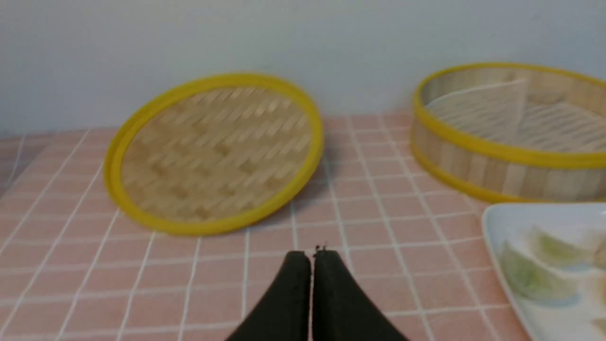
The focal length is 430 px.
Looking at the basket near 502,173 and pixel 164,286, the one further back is the basket near 502,173.
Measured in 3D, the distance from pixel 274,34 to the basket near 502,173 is 0.325 m.
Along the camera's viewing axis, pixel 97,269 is 0.380 m out.
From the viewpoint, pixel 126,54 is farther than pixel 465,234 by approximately 0.133 m.
